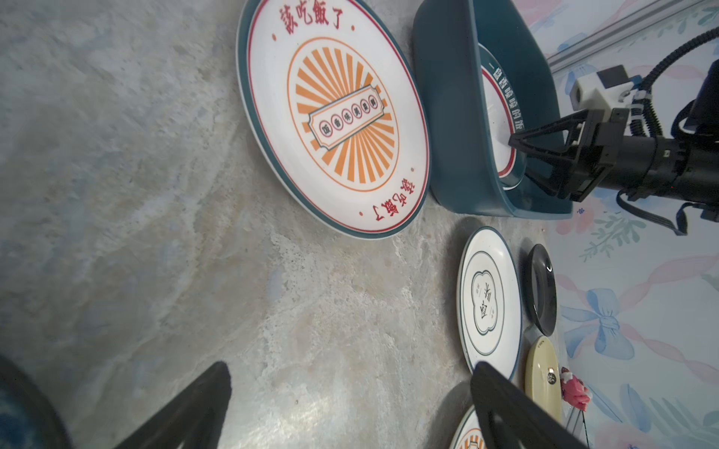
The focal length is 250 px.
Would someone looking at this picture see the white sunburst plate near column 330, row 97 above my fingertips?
Yes.
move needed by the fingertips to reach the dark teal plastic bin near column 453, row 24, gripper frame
Expressed in the hand's own frame, the displacement to the dark teal plastic bin near column 453, row 24 is 0.091 m right, 0.141 m up and 0.222 m forward.
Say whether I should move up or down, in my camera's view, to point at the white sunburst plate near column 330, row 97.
In the wrist camera frame, the gripper points at the white sunburst plate near column 330, row 97 by going up.
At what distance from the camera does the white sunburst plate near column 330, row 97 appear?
The estimated depth of the white sunburst plate near column 330, row 97 from the camera is 0.192 m.
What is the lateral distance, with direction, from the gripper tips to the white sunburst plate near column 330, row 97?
With respect to the gripper tips, the lateral displacement of the white sunburst plate near column 330, row 97 is 0.018 m left.
